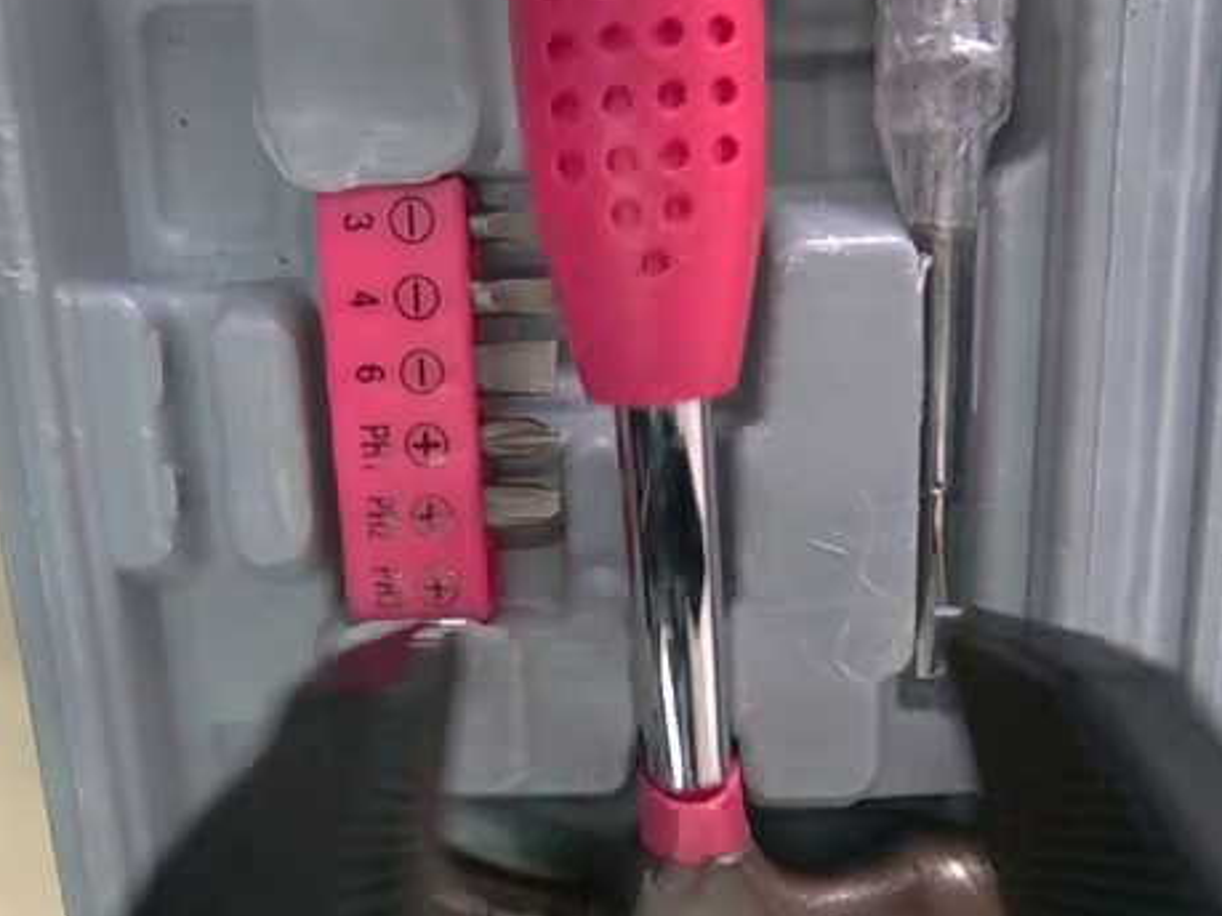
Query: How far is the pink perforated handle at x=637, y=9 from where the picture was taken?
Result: around 3.7 inches
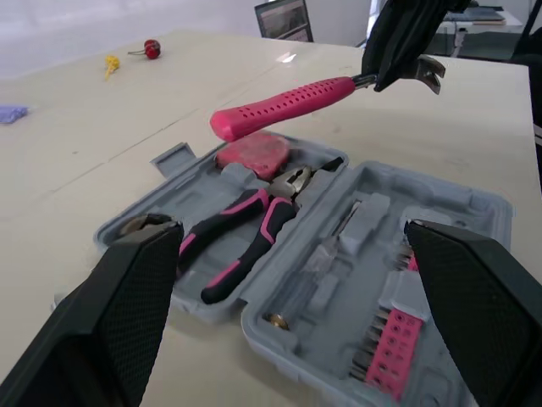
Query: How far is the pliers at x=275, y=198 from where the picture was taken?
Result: around 10.4 inches
